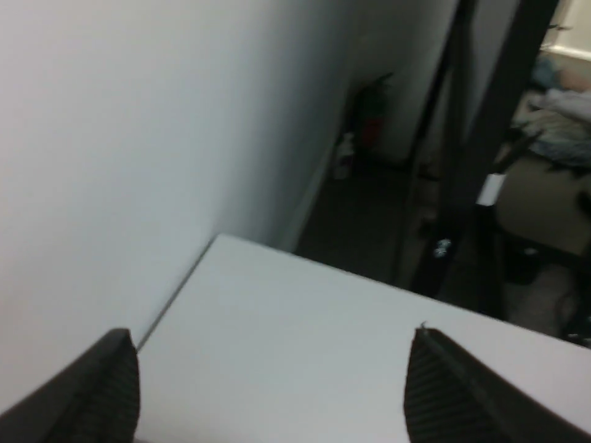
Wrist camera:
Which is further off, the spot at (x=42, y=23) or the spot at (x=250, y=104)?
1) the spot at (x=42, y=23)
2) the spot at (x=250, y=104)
2)
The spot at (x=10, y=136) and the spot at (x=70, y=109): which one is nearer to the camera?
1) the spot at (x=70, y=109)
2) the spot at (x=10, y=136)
2)
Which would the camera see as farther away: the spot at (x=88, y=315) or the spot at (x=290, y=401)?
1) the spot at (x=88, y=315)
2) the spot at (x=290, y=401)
2)
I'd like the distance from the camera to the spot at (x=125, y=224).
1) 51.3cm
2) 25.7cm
1)
